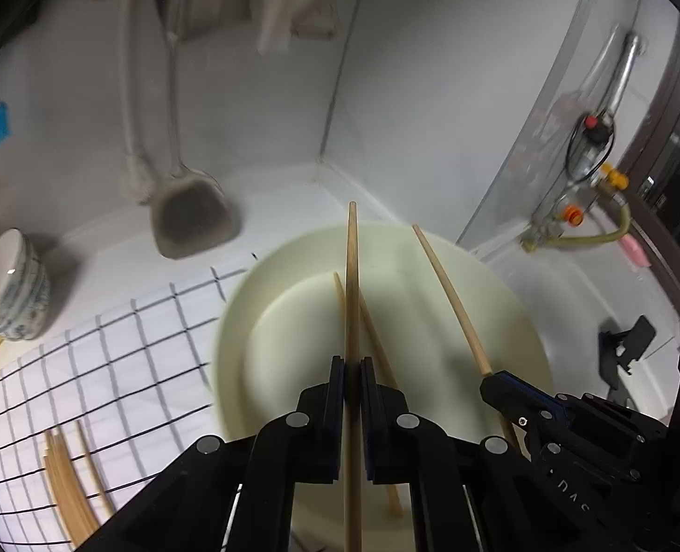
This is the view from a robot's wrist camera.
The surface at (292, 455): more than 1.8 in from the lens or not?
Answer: Yep.
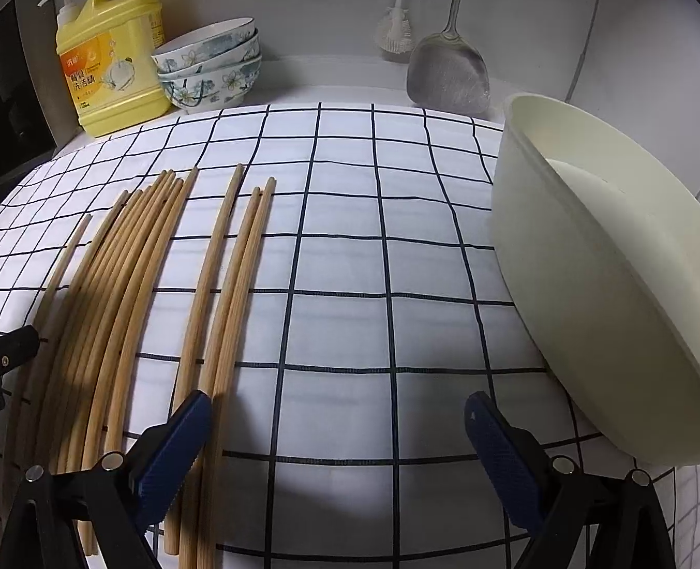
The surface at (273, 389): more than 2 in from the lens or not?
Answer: Yep.
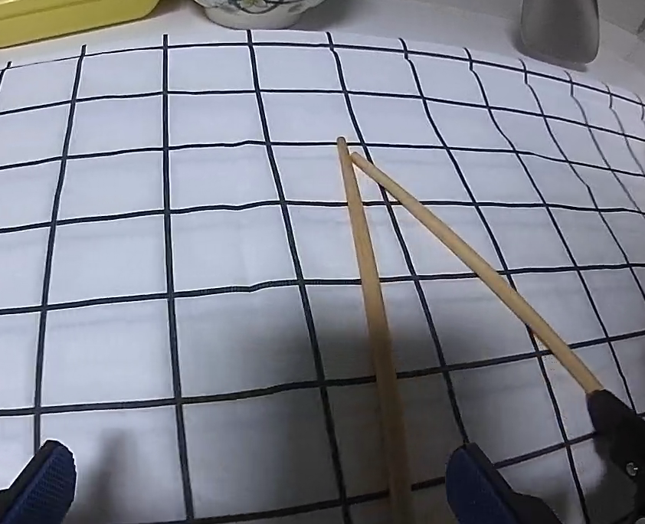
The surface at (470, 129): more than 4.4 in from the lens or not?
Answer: Yep.
